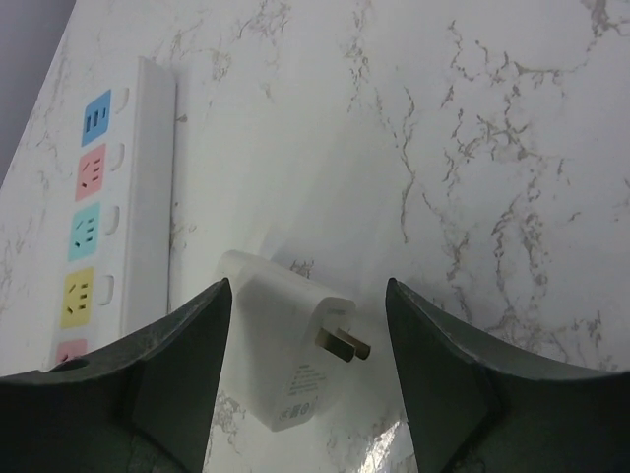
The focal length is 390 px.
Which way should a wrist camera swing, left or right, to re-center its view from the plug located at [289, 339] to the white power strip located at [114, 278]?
Left
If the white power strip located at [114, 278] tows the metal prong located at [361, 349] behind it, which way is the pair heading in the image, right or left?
Left
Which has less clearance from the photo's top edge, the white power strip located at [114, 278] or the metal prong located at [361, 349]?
The white power strip
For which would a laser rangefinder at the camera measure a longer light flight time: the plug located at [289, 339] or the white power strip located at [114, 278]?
The white power strip
